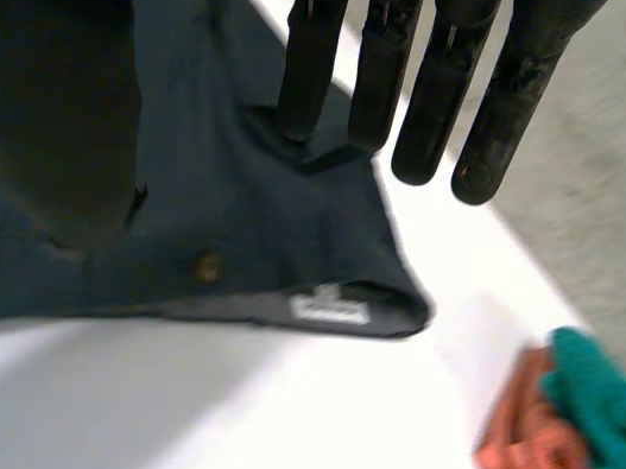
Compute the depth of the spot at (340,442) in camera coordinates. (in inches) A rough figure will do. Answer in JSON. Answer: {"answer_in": 12}
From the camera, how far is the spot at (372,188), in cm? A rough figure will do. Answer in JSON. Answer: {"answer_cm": 48}
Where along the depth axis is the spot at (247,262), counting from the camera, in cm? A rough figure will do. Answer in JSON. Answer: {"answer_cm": 33}
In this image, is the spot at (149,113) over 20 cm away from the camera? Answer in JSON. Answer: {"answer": true}
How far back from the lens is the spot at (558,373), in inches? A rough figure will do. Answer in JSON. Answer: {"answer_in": 15}
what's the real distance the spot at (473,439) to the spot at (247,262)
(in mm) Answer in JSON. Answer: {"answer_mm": 235}
